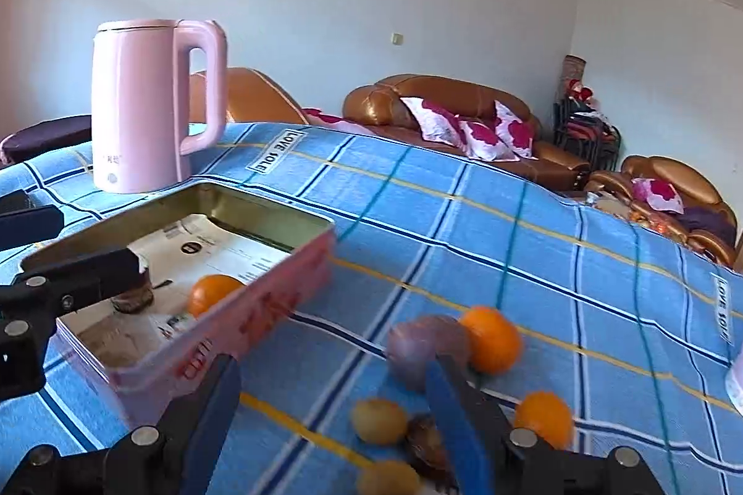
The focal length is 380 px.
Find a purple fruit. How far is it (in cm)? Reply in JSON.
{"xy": [427, 337], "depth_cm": 19.3}
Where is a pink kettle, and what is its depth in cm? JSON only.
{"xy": [139, 92], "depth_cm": 36.5}
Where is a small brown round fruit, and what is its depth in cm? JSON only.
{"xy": [386, 485], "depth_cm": 13.9}
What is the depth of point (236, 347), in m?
0.211
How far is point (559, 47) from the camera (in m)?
3.140
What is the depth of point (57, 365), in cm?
18.6
